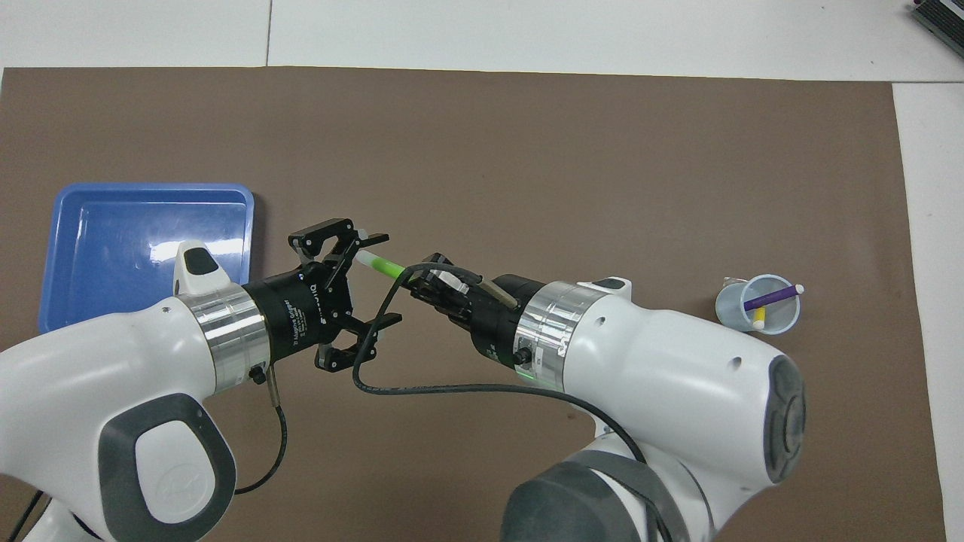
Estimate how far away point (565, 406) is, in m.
0.853
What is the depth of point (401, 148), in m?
0.919
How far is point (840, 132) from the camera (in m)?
0.929
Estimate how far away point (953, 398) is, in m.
0.858
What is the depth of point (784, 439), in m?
0.282
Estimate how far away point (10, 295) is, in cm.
86.3
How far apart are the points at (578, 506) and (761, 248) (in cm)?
76.4
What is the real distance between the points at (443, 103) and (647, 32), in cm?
40.0
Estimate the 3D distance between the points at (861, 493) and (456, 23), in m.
1.054
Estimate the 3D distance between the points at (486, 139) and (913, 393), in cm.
83.7
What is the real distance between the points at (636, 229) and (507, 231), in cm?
22.4
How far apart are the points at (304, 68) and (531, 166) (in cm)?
44.4
